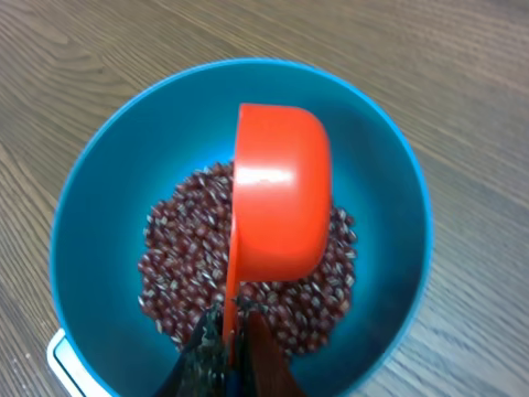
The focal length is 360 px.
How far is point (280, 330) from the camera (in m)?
0.176
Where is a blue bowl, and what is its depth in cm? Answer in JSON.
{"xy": [169, 133], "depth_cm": 21.0}
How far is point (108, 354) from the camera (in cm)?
15.2
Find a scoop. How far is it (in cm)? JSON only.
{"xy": [281, 199], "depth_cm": 10.1}
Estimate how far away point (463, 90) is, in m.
0.269
